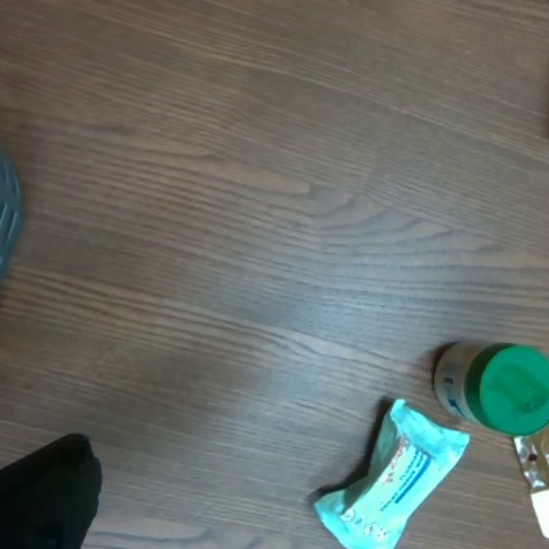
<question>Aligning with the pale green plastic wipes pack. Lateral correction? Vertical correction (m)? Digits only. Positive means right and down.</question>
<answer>+0.013, +0.253</answer>
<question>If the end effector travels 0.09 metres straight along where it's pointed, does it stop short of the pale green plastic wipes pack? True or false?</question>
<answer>true</answer>
